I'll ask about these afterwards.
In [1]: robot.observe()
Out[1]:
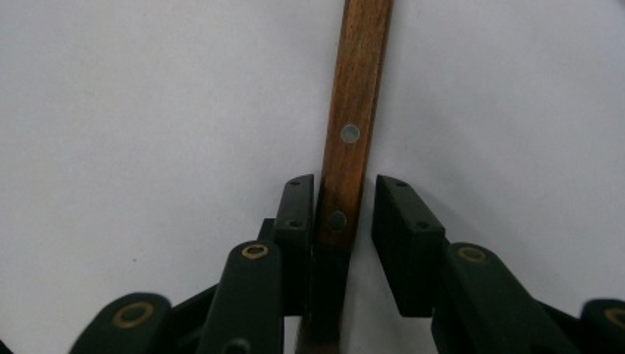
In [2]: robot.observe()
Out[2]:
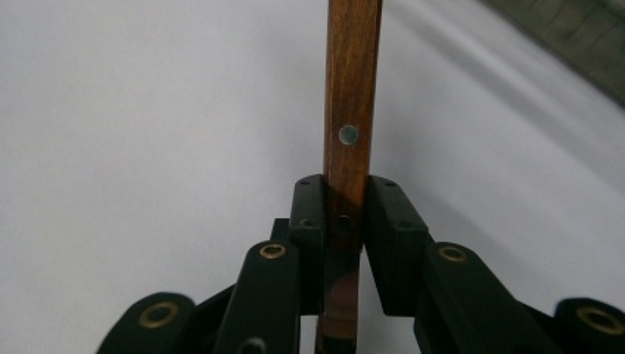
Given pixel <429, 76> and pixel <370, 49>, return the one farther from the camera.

pixel <429, 76>

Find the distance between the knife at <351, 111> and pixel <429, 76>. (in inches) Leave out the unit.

3.2

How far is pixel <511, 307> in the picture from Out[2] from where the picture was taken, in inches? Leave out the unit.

2.0

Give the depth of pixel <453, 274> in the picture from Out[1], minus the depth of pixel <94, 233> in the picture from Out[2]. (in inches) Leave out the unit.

-3.2

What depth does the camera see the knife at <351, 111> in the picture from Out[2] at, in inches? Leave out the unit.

3.2

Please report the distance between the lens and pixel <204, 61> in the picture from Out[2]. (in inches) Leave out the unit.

6.0

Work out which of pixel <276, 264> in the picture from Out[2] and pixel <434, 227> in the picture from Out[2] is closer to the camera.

pixel <276, 264> in the picture from Out[2]

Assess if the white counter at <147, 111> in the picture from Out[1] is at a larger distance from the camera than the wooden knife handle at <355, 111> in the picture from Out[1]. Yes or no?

yes

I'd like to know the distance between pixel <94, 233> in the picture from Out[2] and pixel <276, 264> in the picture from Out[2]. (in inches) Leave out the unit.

4.8

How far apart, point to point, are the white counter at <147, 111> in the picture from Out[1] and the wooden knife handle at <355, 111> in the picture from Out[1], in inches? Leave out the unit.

2.9

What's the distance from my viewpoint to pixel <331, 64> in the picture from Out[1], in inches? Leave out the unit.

4.4

